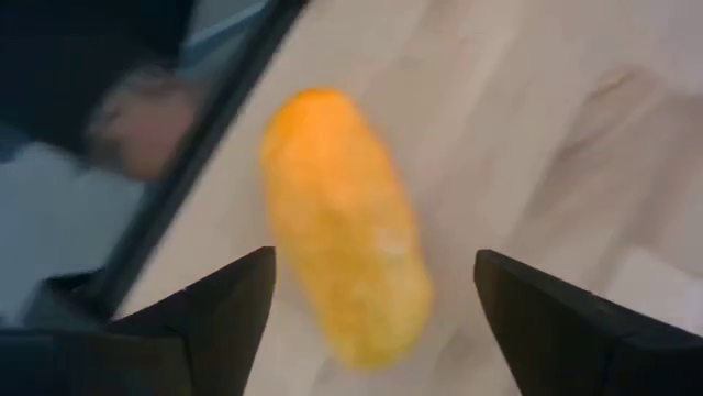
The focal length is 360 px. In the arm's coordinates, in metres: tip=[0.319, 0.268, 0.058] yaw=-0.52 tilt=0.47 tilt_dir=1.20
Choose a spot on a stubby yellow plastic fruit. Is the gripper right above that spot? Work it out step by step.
Stubby yellow plastic fruit: pixel (346, 224)
Going straight down, the gripper lands at: (380, 252)
Error right in the image ≈ -0.014 m
Error up in the image ≈ 0.012 m
Image right, in the arm's axes = (cos(yaw), sin(yaw)) = (cos(-0.52), sin(-0.52)) = (0.868, -0.497)
Image up, in the arm's axes = (-sin(yaw), cos(yaw)) = (0.497, 0.868)
Move = error right × image right + error up × image up = -0.014 × (0.868, -0.497) + 0.012 × (0.497, 0.868) = (-0.006, 0.017) m
Goal = tip + move = (0.319, 0.268) + (-0.006, 0.017) = (0.313, 0.285) m
Length of the move = √((-0.006)² + 0.017²) = 0.018 m
Lined up (within 0.02 m)? 0.018 < 0.02, so yes
